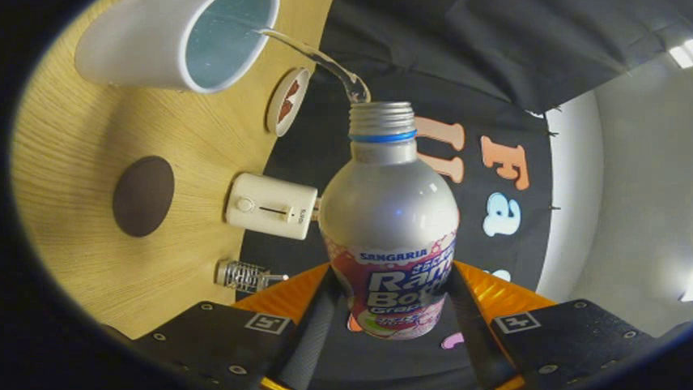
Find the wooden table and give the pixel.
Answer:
(80, 129)

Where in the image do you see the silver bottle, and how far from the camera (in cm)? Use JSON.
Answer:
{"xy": [389, 211], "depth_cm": 9.6}

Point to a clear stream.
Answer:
[316,60]

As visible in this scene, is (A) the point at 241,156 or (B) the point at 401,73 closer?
(A) the point at 241,156

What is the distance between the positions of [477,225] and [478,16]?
872 mm

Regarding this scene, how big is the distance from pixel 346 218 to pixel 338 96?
93.4cm

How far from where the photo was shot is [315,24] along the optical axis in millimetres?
550

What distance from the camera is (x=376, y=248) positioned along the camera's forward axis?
3.89 inches

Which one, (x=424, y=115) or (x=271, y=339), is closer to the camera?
(x=271, y=339)

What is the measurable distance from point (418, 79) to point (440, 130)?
263mm

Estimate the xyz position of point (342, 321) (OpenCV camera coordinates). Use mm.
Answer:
(-31, 482, 791)

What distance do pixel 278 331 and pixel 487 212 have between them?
3.396 feet

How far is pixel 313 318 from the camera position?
10.0 centimetres

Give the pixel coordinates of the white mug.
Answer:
(172, 35)

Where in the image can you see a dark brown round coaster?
(142, 196)

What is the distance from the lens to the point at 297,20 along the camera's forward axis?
1.332ft

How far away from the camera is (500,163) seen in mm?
974

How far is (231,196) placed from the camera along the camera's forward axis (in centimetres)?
50.3

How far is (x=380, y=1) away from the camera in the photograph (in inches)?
24.21

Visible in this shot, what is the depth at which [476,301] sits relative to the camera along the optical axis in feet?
0.30

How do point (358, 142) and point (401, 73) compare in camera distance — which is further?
point (401, 73)

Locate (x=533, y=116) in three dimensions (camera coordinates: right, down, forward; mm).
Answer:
(933, -442, 1034)
